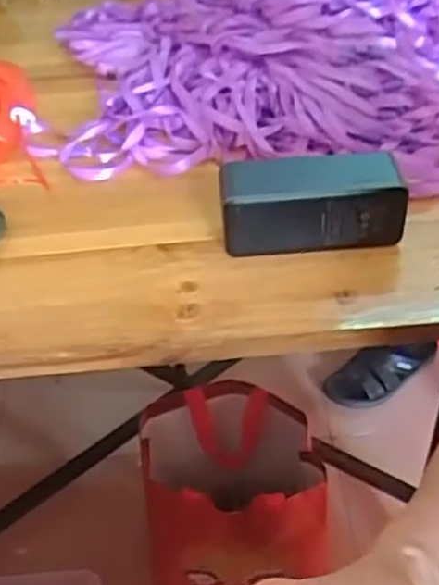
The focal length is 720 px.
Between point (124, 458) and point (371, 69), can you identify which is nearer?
point (371, 69)

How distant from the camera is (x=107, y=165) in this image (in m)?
0.62

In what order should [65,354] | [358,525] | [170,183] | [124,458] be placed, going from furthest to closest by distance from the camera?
[124,458] > [358,525] > [170,183] > [65,354]

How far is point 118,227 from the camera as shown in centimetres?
56.3

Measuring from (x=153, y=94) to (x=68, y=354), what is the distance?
321mm

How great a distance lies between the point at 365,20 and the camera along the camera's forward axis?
702mm

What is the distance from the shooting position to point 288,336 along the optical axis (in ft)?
1.54

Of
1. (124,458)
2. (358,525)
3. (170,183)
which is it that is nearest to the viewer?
(170,183)

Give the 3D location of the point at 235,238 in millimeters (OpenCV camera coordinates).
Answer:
(12, -39, 517)

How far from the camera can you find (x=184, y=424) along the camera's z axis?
3.416ft

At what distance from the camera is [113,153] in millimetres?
628

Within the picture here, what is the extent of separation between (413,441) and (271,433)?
44.4cm

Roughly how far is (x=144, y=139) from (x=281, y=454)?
0.62 m

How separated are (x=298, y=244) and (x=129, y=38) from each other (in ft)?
1.22

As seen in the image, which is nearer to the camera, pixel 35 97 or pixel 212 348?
pixel 212 348

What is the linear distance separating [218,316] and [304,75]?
277mm

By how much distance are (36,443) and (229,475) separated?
0.43 metres

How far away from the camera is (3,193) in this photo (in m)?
0.61

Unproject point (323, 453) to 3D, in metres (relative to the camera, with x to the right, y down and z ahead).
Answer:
(0.155, 0.239, 1.067)

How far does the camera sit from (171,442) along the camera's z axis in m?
1.06

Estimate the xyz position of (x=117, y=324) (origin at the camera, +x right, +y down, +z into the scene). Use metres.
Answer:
(-0.068, 0.021, 0.482)

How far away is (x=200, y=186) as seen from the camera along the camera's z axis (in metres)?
0.60

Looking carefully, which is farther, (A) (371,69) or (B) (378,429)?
(B) (378,429)
